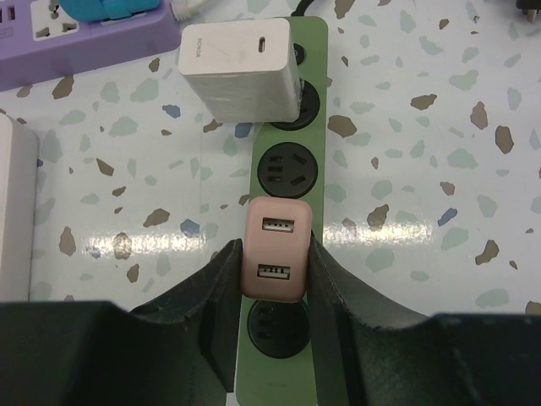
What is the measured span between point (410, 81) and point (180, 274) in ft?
0.701

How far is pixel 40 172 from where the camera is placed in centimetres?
24.5

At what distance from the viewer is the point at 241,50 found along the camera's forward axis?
0.158m

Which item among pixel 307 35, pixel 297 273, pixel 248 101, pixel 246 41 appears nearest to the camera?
pixel 297 273

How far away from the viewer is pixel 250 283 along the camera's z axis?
125 millimetres

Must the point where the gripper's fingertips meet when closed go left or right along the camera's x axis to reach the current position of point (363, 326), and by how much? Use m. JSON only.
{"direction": "right", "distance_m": 0.016}

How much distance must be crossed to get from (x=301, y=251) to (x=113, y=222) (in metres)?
0.165

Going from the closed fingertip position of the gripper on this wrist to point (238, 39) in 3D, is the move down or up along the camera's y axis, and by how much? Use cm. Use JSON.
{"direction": "up", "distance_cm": 9.9}

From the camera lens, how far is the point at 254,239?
126mm

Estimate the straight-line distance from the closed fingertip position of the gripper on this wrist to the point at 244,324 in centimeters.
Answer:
6.4

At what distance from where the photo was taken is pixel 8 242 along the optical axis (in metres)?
0.209

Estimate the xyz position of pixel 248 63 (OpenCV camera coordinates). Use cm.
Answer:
(-1.3, -6.8, 15.6)

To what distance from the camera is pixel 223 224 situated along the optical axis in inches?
9.01

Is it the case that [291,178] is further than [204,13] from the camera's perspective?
No

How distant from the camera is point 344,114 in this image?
24.0 cm

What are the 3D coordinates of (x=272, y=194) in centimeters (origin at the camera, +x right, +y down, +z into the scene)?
(-0.3, -0.8, 20.0)

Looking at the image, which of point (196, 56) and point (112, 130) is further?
point (112, 130)

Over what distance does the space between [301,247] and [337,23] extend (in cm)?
20.7

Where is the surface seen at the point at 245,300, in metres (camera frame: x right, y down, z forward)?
(-0.018, 0.053, 0.191)

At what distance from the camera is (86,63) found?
0.824ft

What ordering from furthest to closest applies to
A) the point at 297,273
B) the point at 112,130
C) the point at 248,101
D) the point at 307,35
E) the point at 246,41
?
the point at 112,130, the point at 307,35, the point at 248,101, the point at 246,41, the point at 297,273

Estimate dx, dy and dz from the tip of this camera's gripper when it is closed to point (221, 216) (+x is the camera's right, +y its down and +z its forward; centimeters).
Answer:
(-3.7, -1.2, 8.1)

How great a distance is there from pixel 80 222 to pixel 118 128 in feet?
0.244

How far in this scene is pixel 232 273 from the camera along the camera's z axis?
11.3 centimetres

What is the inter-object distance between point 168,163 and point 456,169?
0.665ft

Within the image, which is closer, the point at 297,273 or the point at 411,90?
the point at 297,273

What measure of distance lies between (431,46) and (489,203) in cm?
12.4
